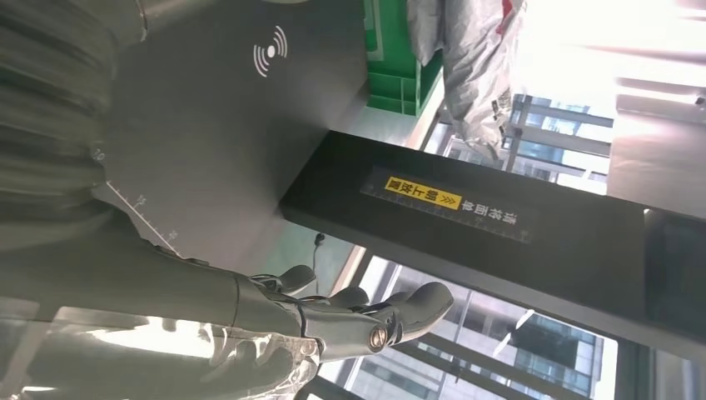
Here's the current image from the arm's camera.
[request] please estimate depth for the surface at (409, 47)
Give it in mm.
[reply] 539 mm
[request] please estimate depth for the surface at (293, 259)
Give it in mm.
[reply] 519 mm
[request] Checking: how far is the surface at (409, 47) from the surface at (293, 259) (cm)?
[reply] 36.0 cm
